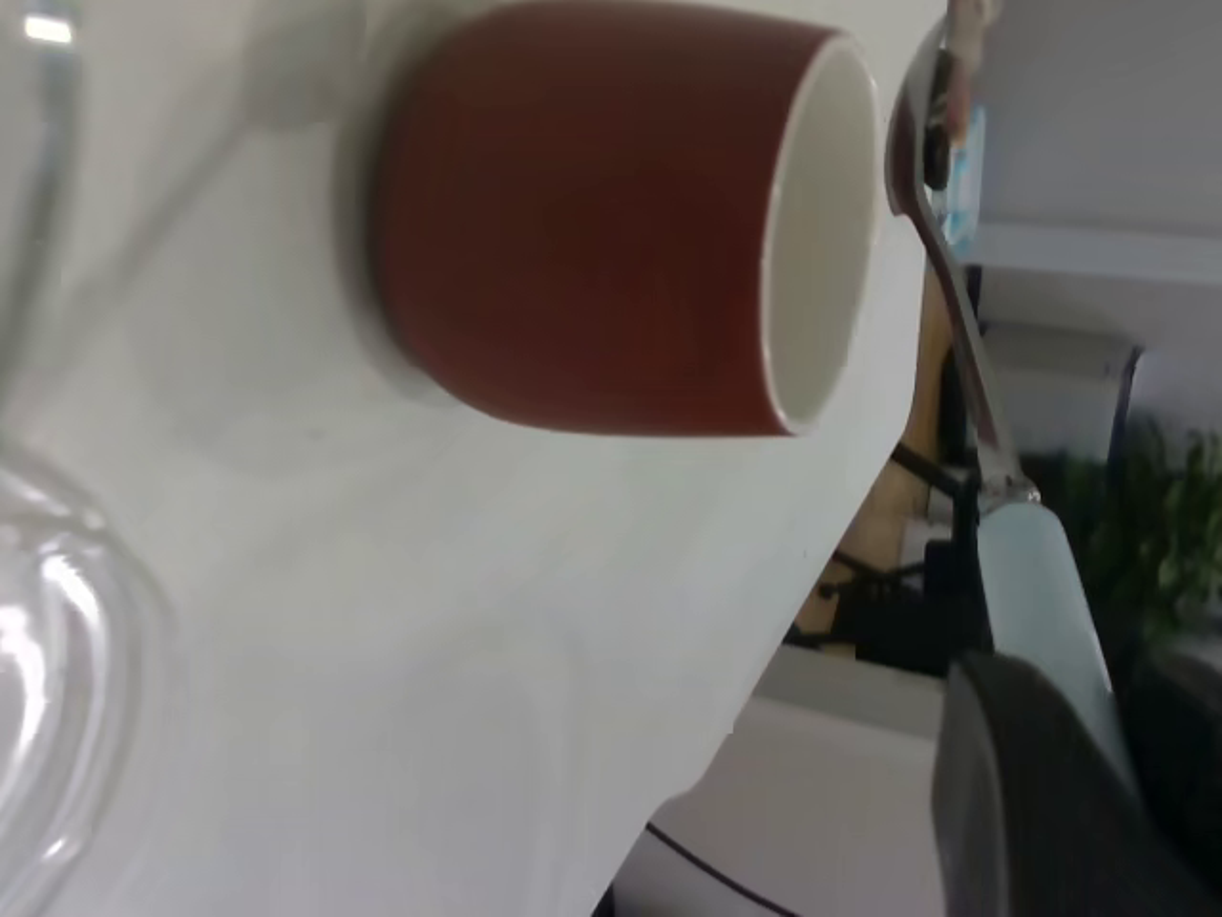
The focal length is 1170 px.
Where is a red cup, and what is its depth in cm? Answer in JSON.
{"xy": [592, 232], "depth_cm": 21.6}
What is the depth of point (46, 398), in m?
0.18
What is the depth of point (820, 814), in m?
2.01
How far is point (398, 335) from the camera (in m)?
0.26
